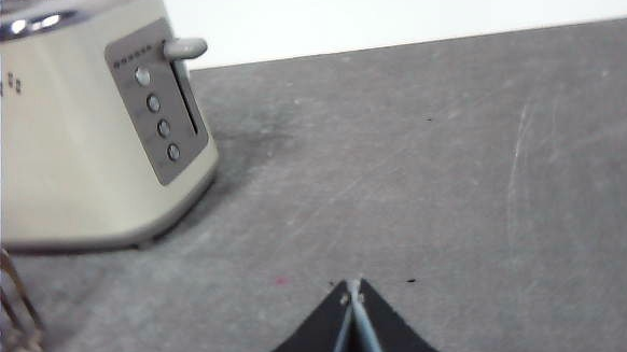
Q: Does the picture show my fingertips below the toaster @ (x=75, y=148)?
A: yes
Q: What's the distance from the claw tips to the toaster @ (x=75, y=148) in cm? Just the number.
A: 29.1
